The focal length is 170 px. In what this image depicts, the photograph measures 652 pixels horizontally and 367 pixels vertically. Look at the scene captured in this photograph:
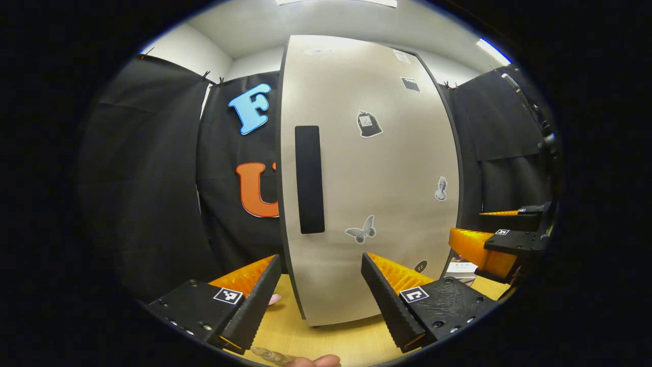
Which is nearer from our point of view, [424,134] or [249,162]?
[424,134]

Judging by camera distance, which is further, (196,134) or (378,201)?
(196,134)

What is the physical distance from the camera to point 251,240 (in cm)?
69.4

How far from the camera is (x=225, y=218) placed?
27.07 inches

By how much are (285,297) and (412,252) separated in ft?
1.81

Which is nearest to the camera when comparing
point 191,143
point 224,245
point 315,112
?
point 315,112

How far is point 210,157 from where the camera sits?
2.220 ft

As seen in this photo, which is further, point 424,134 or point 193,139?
point 193,139

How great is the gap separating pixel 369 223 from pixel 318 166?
12.6cm

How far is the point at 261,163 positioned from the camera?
0.71m

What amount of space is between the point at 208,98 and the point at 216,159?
0.49 m

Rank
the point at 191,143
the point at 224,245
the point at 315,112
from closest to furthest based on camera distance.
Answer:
1. the point at 315,112
2. the point at 191,143
3. the point at 224,245

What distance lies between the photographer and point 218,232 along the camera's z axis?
2.271 feet

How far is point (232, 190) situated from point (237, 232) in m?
0.23

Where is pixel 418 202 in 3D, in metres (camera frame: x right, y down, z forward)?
(0.162, 0.031, 0.248)

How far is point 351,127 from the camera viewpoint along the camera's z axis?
23.7 centimetres

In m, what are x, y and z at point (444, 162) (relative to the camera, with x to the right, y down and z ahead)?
(0.230, -0.052, 0.250)

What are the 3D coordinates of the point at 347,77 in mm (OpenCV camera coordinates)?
(42, -226, 235)

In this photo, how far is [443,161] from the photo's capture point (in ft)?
0.82

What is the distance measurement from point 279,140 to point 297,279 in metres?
0.27

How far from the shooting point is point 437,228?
0.835ft

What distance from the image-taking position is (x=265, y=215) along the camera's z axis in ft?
2.27

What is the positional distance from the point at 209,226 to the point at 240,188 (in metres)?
0.31
